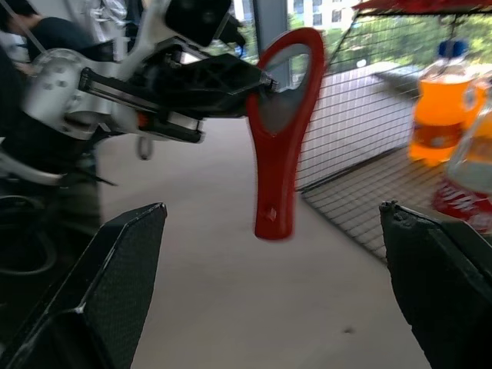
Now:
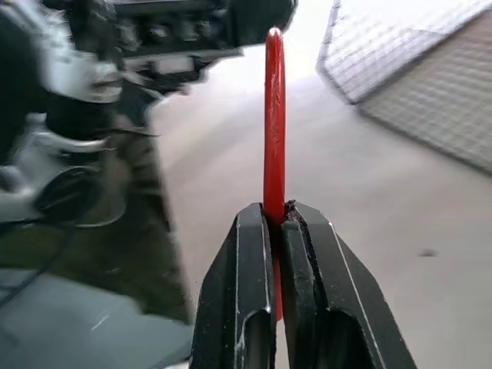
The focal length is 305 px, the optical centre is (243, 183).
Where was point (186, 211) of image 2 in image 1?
hidden
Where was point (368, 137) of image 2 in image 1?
[308, 222]
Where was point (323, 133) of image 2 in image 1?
hidden
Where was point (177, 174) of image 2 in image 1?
hidden
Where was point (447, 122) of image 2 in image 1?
[369, 224]
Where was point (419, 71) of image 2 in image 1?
[351, 178]
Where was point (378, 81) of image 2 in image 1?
[320, 178]
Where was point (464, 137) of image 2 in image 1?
[380, 238]
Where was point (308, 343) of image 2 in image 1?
on the gripper
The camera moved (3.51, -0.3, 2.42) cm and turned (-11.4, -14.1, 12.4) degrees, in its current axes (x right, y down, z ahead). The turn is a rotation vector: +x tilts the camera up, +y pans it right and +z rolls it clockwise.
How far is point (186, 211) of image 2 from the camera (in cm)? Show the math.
Same point in image 1: hidden, so can't triangulate
Estimated depth ≈ 33.8 cm
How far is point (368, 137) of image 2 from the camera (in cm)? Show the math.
Same point in image 1: (308, 222)
Lens distortion: small
Corrected for the turn = (308, 222) rotated by (11.4, 14.1, -12.4) degrees = (393, 137)
Shift in x = 393 - 368 = 25 px
Pixels from centre = 393 - 243 = 150 px
Depth = (focal length * move right - pixels from centre * move ahead) / shift = (305 * 3.51 - 150 * 2.42) / 25 = (1070.55 - 363) / 25 = 707.55 / 25 = 28.3 cm
